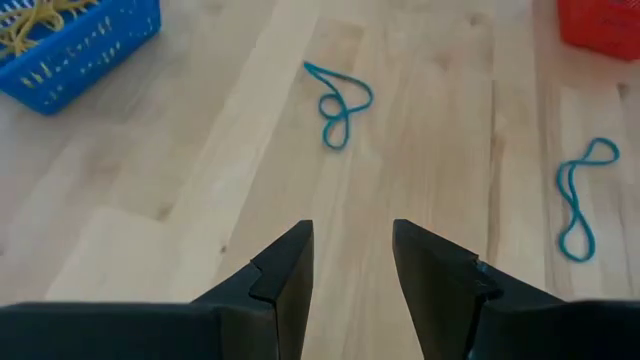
What planar nudge makes the fingers point straight at the red basket at <598, 21> (centimetres)? Answer: 27.2 cm to the right / 9.9 cm up
From the tips of the fingers, how far is it to the blue basket at <47, 75> (centimetres)? Answer: about 24.6 cm
remaining fingertip advance to the red basket at <598, 21> (centimetres)? Answer: about 27.1 cm
